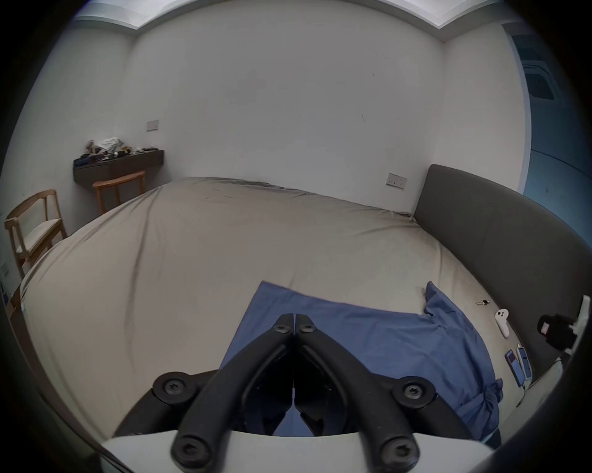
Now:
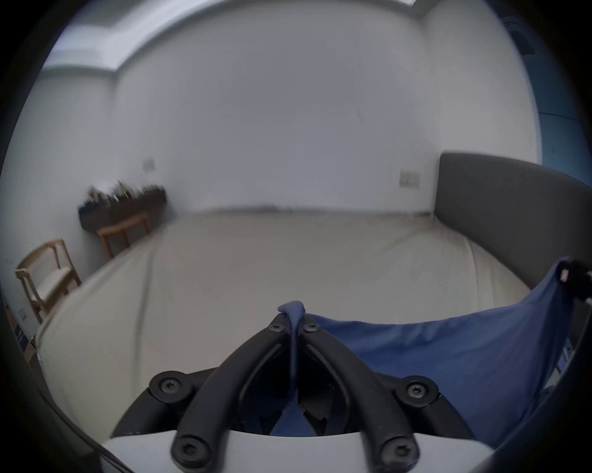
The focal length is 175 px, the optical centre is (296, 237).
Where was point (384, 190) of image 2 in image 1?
[371, 186]
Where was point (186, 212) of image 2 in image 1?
[181, 176]
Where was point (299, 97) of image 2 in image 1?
[310, 87]
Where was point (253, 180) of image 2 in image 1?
[252, 155]
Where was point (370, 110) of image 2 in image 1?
[373, 112]
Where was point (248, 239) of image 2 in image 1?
[242, 207]
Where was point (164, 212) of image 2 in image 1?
[160, 173]
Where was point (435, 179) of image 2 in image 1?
[420, 185]
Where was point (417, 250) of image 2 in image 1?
[391, 241]
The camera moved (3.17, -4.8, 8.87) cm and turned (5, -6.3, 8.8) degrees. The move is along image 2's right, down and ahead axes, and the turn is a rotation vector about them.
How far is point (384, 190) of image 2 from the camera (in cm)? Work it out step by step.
In image 1: (371, 186)
Lens distortion: too large to triangulate
Estimated depth ≈ 113.0 cm
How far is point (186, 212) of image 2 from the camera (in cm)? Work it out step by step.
In image 1: (181, 176)
Lens distortion: too large to triangulate
Estimated depth ≈ 134.2 cm
